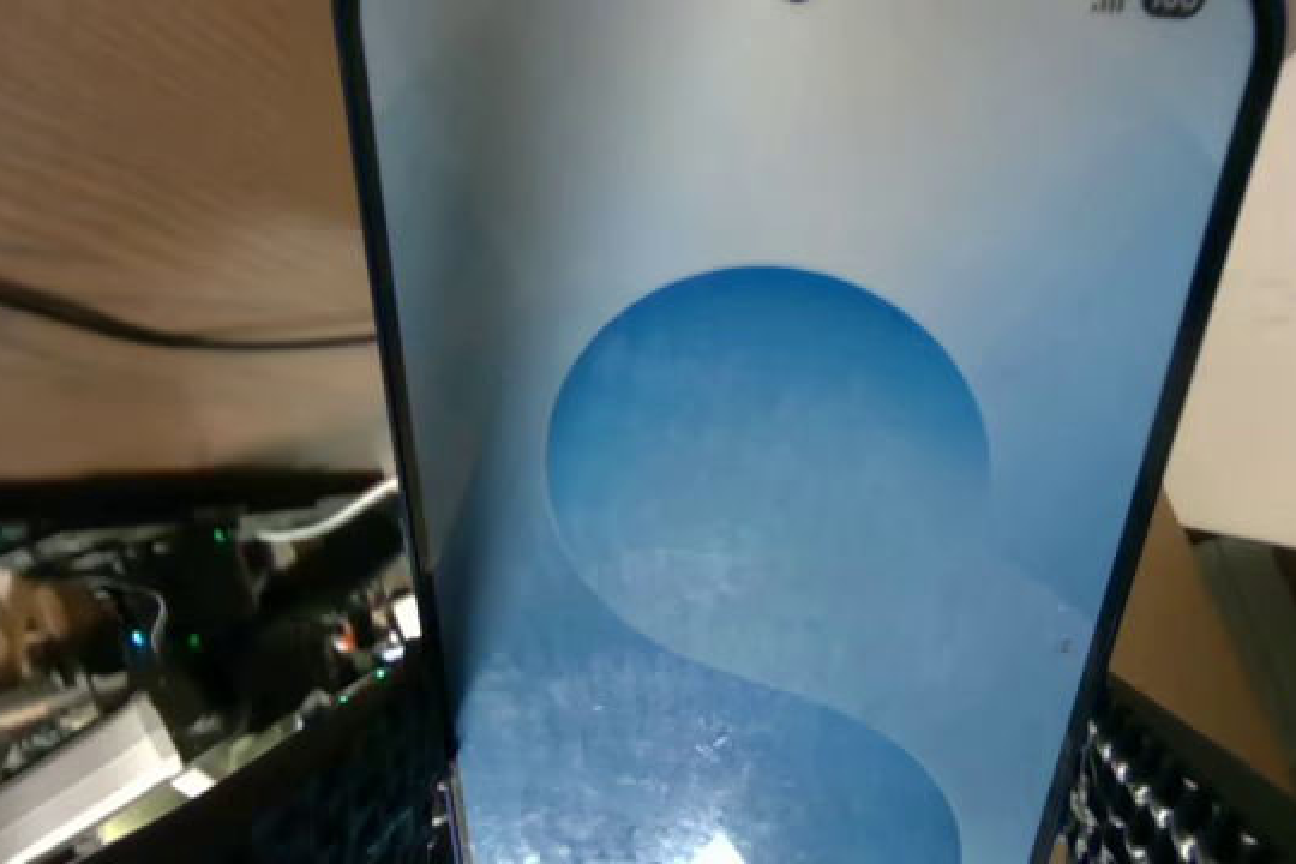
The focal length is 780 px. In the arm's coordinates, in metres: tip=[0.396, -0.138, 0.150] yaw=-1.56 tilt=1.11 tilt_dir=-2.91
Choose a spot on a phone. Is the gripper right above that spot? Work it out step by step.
Phone: at (795, 243)
Where the gripper would land: (748, 708)
Gap right in the picture ≈ 0.022 m
Gap up in the picture ≈ 0.030 m
Picture right, in the arm's axes = (cos(yaw), sin(yaw)) = (cos(-1.56), sin(-1.56)) = (0.011, -1.000)
Picture up, in the arm's axes = (-sin(yaw), cos(yaw)) = (1.000, 0.011)
Move = gap right · picture right + gap up · picture up = 0.022 · (0.011, -1.000) + 0.030 · (1.000, 0.011) = (0.030, -0.022) m
Goal = tip + move = (0.396, -0.138) + (0.030, -0.022) = (0.426, -0.160) m
Length of the move = √(0.030² + (-0.022)²) = 0.037 m
Lined up (within 0.02 m)? 0.037 ≥ 0.02, so no
